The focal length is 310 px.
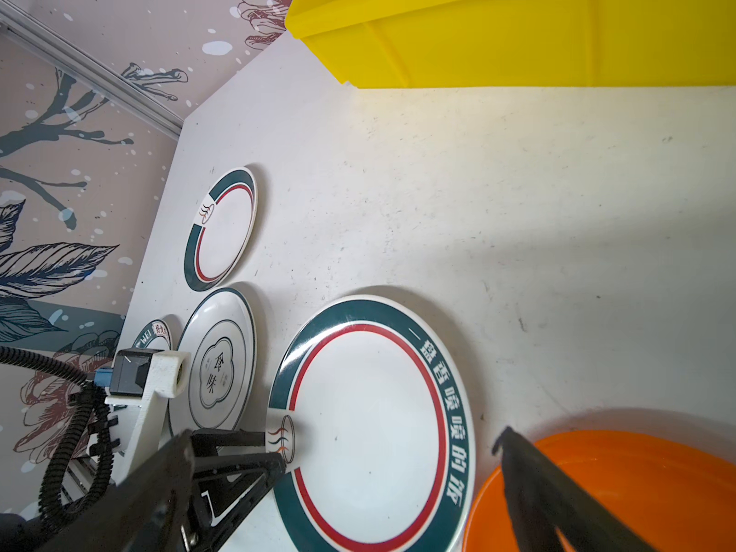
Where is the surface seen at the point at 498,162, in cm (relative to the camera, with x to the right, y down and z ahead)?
(9.5, -7.8, 23.5)

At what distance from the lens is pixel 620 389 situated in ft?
0.543

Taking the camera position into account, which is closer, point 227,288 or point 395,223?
point 395,223

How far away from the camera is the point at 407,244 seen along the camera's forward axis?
10.29 inches

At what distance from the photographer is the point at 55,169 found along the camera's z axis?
1.913 ft

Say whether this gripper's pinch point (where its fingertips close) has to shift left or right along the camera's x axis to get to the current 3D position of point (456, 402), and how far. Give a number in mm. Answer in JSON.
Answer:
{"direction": "right", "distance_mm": 61}

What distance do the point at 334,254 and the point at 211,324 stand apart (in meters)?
0.207

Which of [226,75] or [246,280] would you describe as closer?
[246,280]

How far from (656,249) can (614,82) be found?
101 millimetres

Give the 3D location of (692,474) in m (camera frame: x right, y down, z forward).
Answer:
(0.130, 0.075, 0.135)

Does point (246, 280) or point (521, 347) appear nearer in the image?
point (521, 347)

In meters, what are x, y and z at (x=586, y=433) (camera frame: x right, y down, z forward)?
(0.105, 0.071, 0.158)

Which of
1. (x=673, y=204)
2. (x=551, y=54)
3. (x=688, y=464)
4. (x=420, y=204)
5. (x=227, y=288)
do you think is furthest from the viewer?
(x=227, y=288)

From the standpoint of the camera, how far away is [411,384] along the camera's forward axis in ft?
0.741

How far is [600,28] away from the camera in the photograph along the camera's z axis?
0.168 m

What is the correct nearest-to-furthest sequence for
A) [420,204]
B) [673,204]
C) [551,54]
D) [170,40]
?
[673,204], [551,54], [420,204], [170,40]

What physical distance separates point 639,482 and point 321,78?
1.522 ft

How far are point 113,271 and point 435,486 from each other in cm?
77.2

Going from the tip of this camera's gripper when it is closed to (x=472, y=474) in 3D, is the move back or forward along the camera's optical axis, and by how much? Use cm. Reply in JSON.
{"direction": "forward", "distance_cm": 8.8}

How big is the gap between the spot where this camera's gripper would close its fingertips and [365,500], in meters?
0.164

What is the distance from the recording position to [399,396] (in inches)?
9.04

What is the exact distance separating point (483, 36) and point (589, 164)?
0.103 metres

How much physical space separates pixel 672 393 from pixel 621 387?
0.060 feet

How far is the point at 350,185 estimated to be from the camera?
32.2cm

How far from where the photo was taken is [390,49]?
0.841 feet

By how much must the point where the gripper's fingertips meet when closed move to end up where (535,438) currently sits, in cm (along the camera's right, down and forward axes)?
(10.0, 3.5, 8.5)

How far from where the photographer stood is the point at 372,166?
310 mm
